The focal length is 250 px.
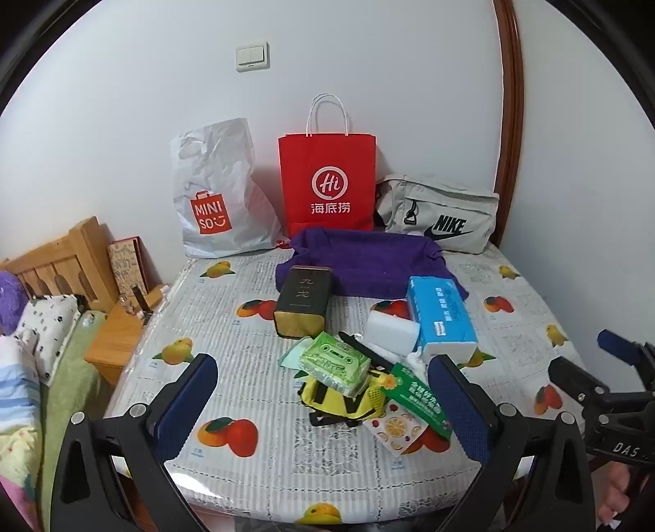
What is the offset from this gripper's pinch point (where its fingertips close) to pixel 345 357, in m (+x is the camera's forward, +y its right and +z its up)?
(0.158, 0.027, -0.051)

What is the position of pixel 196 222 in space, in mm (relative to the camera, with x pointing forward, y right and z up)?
(528, -300, 145)

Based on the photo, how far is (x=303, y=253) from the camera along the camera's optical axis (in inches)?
21.22

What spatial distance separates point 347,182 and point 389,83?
1.120 feet

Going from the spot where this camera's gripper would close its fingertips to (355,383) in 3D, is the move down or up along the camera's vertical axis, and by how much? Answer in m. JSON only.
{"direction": "down", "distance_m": 0.080}

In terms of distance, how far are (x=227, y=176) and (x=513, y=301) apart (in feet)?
2.29

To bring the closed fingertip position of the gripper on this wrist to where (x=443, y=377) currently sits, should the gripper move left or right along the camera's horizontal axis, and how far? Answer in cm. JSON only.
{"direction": "right", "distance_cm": 5.1}

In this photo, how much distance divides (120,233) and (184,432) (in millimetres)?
972

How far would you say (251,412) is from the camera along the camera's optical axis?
0.30 metres

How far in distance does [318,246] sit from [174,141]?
0.44 metres

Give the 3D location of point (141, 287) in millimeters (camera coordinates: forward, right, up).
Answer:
(757, -675, -13)

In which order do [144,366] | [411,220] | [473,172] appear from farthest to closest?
[473,172] → [411,220] → [144,366]

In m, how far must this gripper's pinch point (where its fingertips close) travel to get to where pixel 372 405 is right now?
0.20

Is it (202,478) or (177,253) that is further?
(177,253)

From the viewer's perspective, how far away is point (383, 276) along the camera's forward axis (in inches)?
20.78

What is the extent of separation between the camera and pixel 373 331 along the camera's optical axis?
369 mm

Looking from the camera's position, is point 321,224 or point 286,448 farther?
point 321,224

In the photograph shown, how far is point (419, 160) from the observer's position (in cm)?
65.7

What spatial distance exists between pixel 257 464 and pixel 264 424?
0.189 ft

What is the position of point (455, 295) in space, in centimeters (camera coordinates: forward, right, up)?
(39.2, 22.8, -1.9)

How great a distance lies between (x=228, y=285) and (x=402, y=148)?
605 mm

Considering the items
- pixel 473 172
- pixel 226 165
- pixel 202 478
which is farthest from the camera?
pixel 473 172

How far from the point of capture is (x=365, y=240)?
0.63m

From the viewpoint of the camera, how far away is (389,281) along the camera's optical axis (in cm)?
46.2

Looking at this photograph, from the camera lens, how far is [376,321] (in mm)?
364

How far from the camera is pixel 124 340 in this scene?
59.0 centimetres

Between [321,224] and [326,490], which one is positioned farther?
[321,224]
